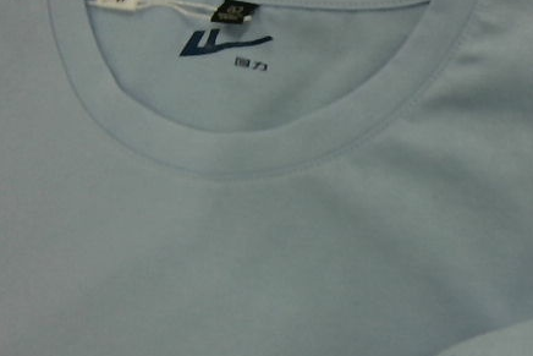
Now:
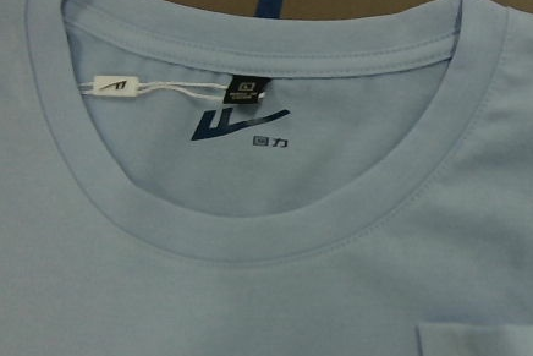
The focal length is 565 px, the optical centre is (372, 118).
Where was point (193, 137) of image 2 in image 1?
[181, 53]
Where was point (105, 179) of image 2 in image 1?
[95, 85]
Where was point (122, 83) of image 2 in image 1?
out of view
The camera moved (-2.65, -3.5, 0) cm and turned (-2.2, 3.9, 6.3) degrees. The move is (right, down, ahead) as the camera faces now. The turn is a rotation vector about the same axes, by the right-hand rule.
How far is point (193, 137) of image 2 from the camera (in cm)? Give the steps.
In image 1: (181, 53)
Lens distortion: small
Without the rotation = (181, 53) rotated by (2.2, -3.9, -6.3) degrees = (129, 53)
Parallax in y = 53 - 137 = -84 px
Pixels from centre = 53 - 118 = -65 px
Depth = (focal length * move down - pixels from centre * move ahead) / parallax = (565 * (-3.5) - (-65) * 0) / (-84) = (-1977.5 - 0) / (-84) = -1977.5 / (-84) = 23.5 cm
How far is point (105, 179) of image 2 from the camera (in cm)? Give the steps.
In image 1: (95, 85)
Lens distortion: small
Without the rotation = (95, 85) rotated by (2.2, -3.9, -6.3) degrees = (42, 96)
Parallax in y = 96 - 179 = -83 px
Pixels from centre = 96 - 118 = -22 px
Depth = (focal length * move down - pixels from centre * move ahead) / parallax = (565 * (-3.5) - (-22) * 0) / (-83) = (-1977.5 - 0) / (-83) = -1977.5 / (-83) = 23.8 cm
